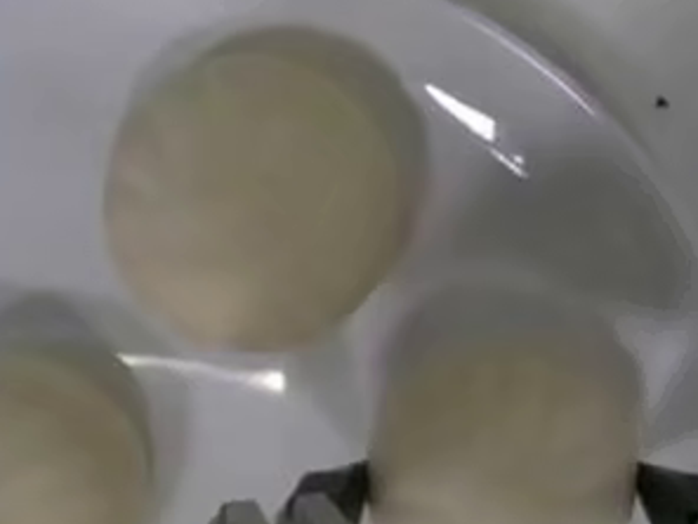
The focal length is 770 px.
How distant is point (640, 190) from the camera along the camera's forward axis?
21.8 centimetres

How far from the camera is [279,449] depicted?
0.243 meters

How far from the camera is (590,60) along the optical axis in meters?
0.240

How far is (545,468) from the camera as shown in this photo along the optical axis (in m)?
0.211

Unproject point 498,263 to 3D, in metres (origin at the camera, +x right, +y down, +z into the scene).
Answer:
(0.047, 0.000, 0.235)

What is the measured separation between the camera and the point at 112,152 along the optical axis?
22.9 cm

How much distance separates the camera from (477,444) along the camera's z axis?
0.703 feet

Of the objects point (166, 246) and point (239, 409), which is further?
point (239, 409)

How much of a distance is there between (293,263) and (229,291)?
0.061 ft

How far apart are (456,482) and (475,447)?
0.011 metres

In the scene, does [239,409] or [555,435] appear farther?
[239,409]

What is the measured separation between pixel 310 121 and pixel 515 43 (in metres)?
0.061

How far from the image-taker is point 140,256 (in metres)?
0.219

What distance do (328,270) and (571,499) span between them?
94 millimetres

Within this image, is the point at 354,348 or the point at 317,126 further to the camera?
the point at 354,348

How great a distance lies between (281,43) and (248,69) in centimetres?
1.4

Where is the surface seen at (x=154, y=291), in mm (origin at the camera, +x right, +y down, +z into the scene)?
(-52, 8, 220)

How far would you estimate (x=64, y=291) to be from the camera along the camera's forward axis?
9.57 inches

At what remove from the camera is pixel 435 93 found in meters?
0.225

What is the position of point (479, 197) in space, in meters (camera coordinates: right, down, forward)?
(0.040, -0.019, 0.232)

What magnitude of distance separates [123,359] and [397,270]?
8.6 cm
